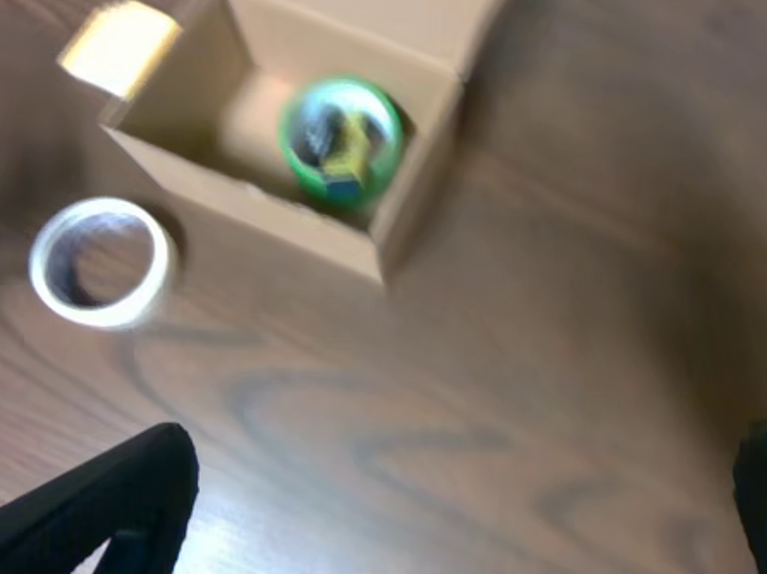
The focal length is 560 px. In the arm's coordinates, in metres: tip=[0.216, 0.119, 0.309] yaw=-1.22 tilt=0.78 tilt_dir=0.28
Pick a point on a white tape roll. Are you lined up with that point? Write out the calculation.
White tape roll: pixel (98, 215)
Where the gripper would land, going straight down: (430, 464)
Gap right in the picture ~ -0.258 m
Gap up in the picture ~ 0.176 m
Picture right, in the arm's axes = (cos(yaw), sin(yaw)) = (cos(-1.22), sin(-1.22)) = (0.344, -0.939)
Picture up, in the arm's axes = (-sin(yaw), cos(yaw)) = (0.939, 0.344)
Move = gap right * picture right + gap up * picture up = -0.258 * (0.344, -0.939) + 0.176 * (0.939, 0.344) = (0.077, 0.303) m
Target = tip + move = (0.216, 0.119) + (0.077, 0.303) = (0.293, 0.422) m
Distance to move = sqrt(0.077**2 + 0.303**2) = 0.313 m
Lined up (within 0.02 m)? 0.313 >= 0.02, so no
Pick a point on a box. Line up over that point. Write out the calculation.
Box: pixel (294, 21)
Where the gripper would land, going straight down: (430, 464)
Gap right in the picture ~ -0.104 m
Gap up in the picture ~ 0.295 m
Picture right, in the arm's axes = (cos(yaw), sin(yaw)) = (cos(-1.22), sin(-1.22)) = (0.344, -0.939)
Picture up, in the arm's axes = (-sin(yaw), cos(yaw)) = (0.939, 0.344)
Move = gap right * picture right + gap up * picture up = -0.104 * (0.344, -0.939) + 0.295 * (0.939, 0.344) = (0.241, 0.199) m
Target = tip + move = (0.216, 0.119) + (0.241, 0.199) = (0.457, 0.318) m
Distance to move = sqrt(0.241**2 + 0.199**2) = 0.313 m
Lined up already (within 0.02 m)? 0.313 >= 0.02, so no
